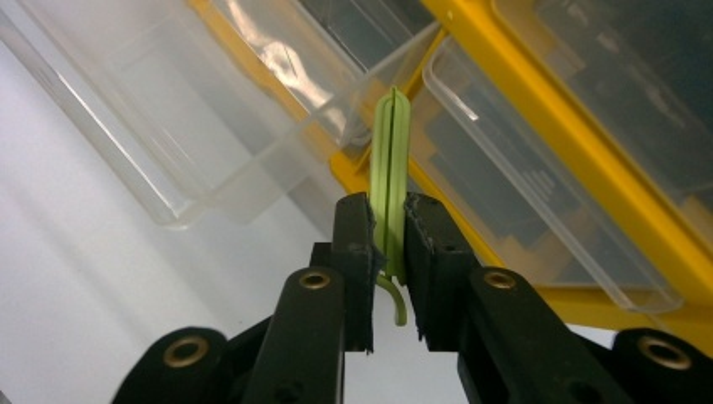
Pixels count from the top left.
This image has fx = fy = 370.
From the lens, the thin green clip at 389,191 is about 8.6 cm away.
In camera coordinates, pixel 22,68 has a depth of 29.2 cm.
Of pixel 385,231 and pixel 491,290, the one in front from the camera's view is pixel 491,290.
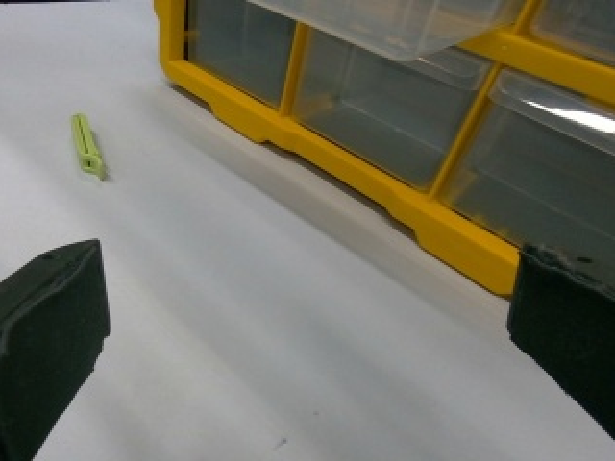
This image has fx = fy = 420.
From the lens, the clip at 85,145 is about 24.7 cm away.
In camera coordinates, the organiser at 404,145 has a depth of 25.7 cm.
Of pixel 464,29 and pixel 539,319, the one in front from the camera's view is pixel 539,319.
